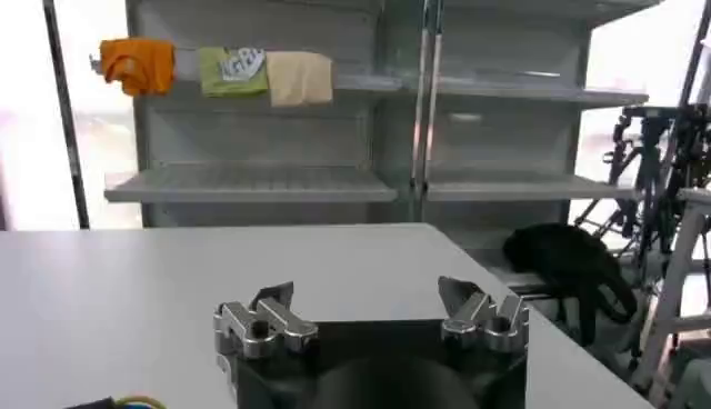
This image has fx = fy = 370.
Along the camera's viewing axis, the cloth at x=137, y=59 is 100.3 centimetres out.
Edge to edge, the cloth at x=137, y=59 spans 18.7 centimetres.
